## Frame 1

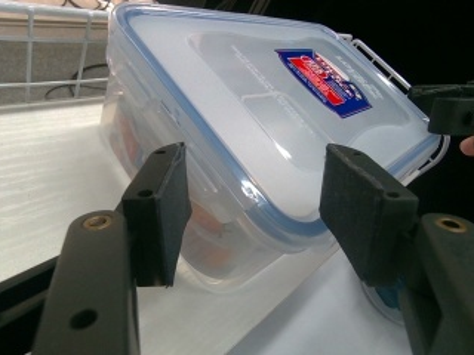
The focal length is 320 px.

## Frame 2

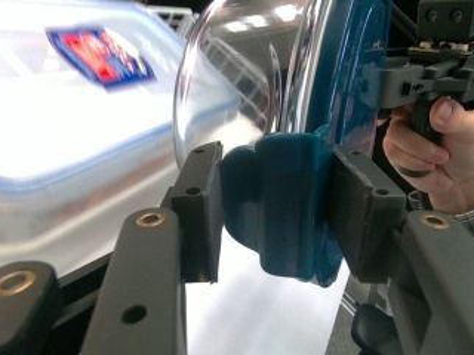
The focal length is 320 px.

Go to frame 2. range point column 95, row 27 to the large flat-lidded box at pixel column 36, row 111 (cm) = 9.5
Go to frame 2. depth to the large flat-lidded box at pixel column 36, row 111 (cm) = 15.1
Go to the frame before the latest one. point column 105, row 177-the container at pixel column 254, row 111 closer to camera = container at pixel column 254, row 111
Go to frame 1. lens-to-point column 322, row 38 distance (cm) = 23.2
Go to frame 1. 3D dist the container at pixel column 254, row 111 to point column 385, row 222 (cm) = 8.2
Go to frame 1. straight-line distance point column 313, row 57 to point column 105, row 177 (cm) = 14.4
